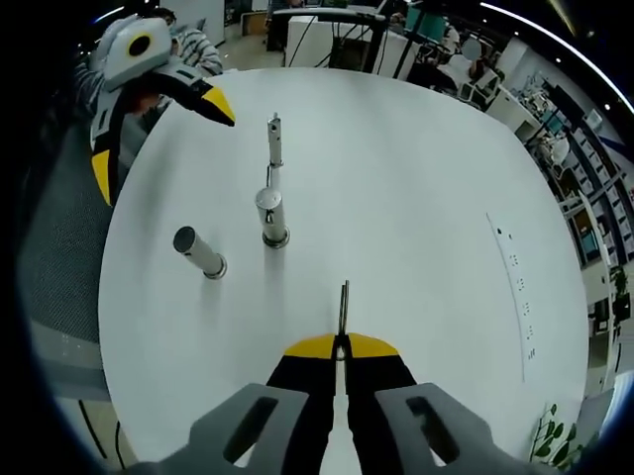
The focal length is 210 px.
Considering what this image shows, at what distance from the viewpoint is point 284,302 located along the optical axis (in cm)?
17.5

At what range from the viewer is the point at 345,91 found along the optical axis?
1.120 feet

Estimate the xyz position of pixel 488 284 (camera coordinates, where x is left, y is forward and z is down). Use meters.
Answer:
(-0.211, 0.217, 0.056)

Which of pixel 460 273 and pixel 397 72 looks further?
pixel 397 72

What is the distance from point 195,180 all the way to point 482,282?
0.382 metres

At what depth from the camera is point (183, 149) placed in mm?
227

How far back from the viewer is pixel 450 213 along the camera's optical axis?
0.250 meters

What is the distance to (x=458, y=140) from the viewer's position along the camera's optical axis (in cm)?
34.5

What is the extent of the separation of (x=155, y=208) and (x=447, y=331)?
0.364m

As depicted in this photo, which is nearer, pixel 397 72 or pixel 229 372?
pixel 229 372

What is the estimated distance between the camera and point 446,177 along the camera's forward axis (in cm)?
27.9

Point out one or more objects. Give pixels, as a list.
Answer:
- cotter pin (344, 302)

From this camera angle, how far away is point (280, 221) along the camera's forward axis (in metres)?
0.160

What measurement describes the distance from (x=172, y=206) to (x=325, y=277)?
0.193m

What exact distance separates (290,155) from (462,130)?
0.418 m

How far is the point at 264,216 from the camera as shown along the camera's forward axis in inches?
5.80

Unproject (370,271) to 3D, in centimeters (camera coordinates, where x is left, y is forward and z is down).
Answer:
(-4.0, 19.9, 2.9)

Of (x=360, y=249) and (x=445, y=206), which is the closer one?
(x=360, y=249)
